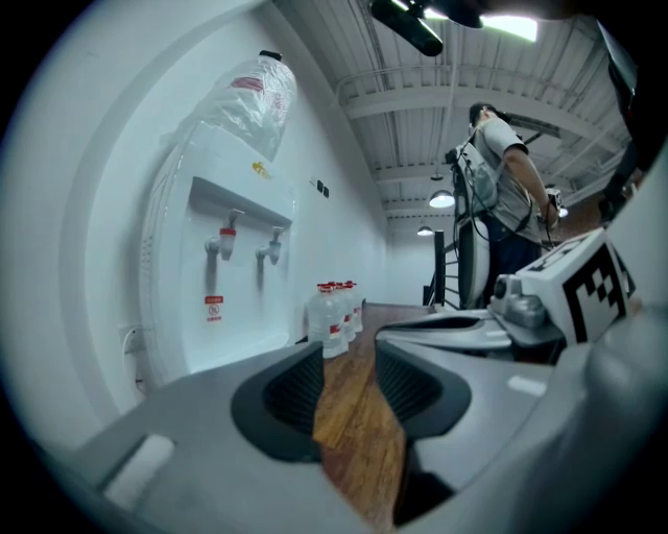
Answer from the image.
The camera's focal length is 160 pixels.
(1) depth from camera for the surface at (412, 261)
I need it in m. Use a full sentence.
Solution: The surface at (412, 261) lies at roughly 4.90 m from the camera.
(2) The surface at (342, 349) — depth (m)? Use a full sentence.
Solution: The image puts the surface at (342, 349) at a depth of 1.03 m.
(3) The surface at (360, 227) vs the surface at (401, 156), which is nearer the lens? Use a full sentence.
Solution: Between the surface at (360, 227) and the surface at (401, 156), the lens is nearest to the surface at (360, 227).
